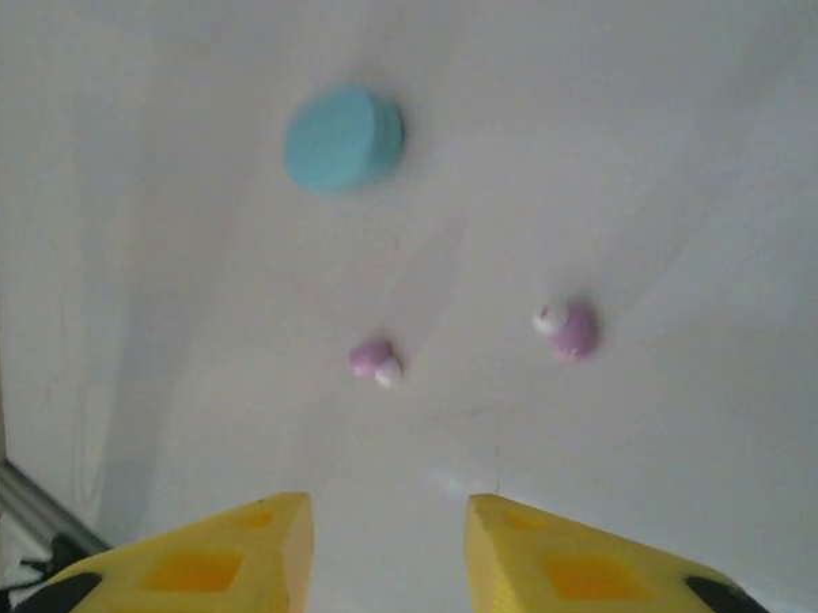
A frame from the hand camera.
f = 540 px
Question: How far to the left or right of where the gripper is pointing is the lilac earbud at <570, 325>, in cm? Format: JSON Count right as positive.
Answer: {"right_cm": 7}

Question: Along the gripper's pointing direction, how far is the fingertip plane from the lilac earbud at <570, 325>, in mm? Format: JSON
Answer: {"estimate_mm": 104}

